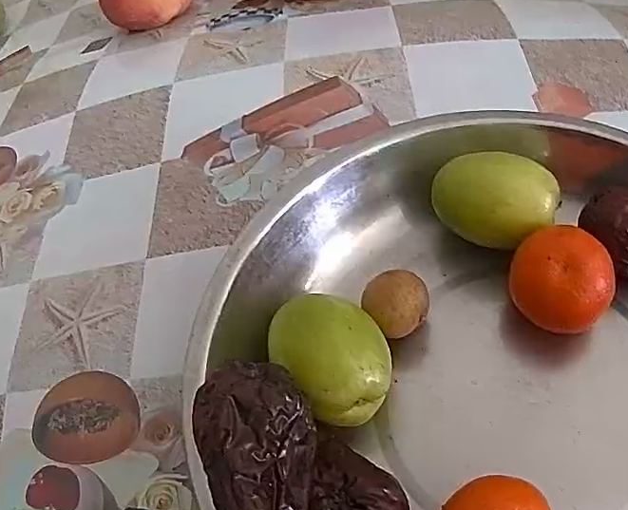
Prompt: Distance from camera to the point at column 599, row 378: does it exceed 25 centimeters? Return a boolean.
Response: false

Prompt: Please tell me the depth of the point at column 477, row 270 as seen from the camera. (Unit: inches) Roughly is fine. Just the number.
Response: 9

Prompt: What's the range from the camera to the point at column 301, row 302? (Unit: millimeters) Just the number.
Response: 201

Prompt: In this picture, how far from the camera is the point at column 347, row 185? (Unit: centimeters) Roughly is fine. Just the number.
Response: 24

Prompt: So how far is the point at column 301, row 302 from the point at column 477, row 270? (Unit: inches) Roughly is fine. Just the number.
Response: 3

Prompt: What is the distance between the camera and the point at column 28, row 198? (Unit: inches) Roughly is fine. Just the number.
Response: 12

